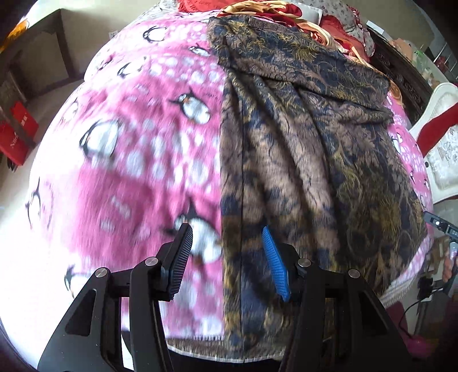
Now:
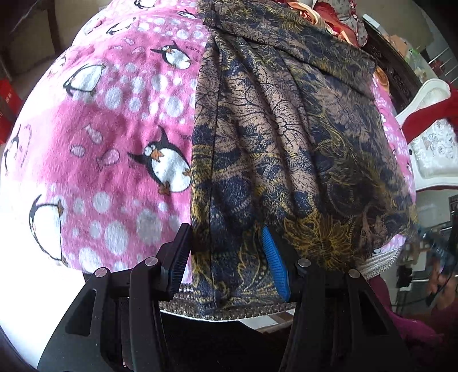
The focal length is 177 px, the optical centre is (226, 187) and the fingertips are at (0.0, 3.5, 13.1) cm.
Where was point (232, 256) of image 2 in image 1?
[260, 315]
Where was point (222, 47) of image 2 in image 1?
[241, 93]
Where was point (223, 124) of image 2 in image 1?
[249, 190]
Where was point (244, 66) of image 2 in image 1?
[266, 115]
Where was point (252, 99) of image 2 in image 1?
[276, 156]
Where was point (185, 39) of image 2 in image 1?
[201, 84]
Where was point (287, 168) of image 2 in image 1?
[311, 227]
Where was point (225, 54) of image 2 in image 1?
[245, 102]
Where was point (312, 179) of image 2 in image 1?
[334, 235]
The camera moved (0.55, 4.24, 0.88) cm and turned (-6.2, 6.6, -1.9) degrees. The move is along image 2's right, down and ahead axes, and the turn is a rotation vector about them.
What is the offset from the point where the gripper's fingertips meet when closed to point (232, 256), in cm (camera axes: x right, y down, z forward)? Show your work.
Match in image 1: (260, 315)
Lens distortion: too large to triangulate
Depth by eye ≈ 12.0 cm
Right of the camera ≈ 0.4 cm
Down from the camera ≈ 4.9 cm
Offset = (right, down, depth) - fingertips = (0.4, 4.9, 12.0) - (0.0, 3.5, 13.1) = (0.4, 1.4, -1.1) cm
Between the fingers? maybe
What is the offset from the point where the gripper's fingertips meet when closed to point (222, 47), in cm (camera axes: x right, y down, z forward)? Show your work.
Match in image 1: (241, 93)
Lens distortion: too large to triangulate
Depth by eye ≈ 16.7 cm
Right of the camera ≈ -0.6 cm
Down from the camera ≈ -17.3 cm
Offset = (right, down, depth) - fingertips = (-0.6, -17.3, 16.7) - (0.0, 3.5, 13.1) = (-0.6, -20.8, 3.6) cm
Between the fingers? no
